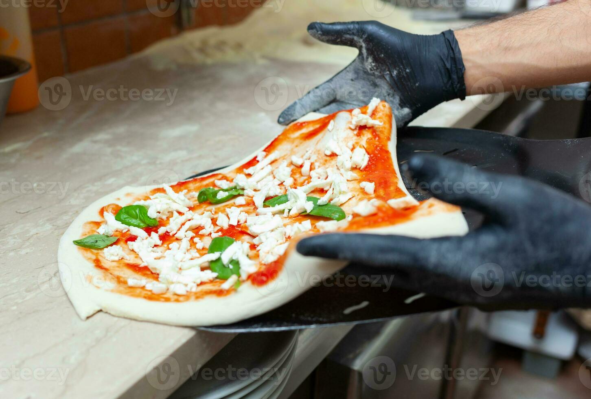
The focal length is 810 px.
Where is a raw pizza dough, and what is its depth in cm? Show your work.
Location: (250, 297)
Edges: (70, 297), (457, 208)
Size in the image = sqrt((457 - 70)^2 + (297 - 208)^2) = 397 px
Real size: about 29.7 cm
Depth = focal length * real size / size in the image = 810 * 29.7 / 397 = 60.6 cm
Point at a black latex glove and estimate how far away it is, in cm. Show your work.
Location: (386, 71)
Edges: (280, 115), (462, 64)
Size in the image = sqrt((462 - 280)^2 + (115 - 64)^2) = 189 px
Real size: about 20.4 cm
Depth = focal length * real size / size in the image = 810 * 20.4 / 189 = 87.4 cm
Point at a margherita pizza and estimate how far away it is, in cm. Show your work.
Location: (244, 226)
Edges: (66, 288), (397, 172)
Size in the image = sqrt((397 - 66)^2 + (288 - 172)^2) = 351 px
Real size: about 29.4 cm
Depth = focal length * real size / size in the image = 810 * 29.4 / 351 = 67.8 cm
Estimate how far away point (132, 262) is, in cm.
65.8
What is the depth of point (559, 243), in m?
0.563
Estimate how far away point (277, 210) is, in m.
0.700
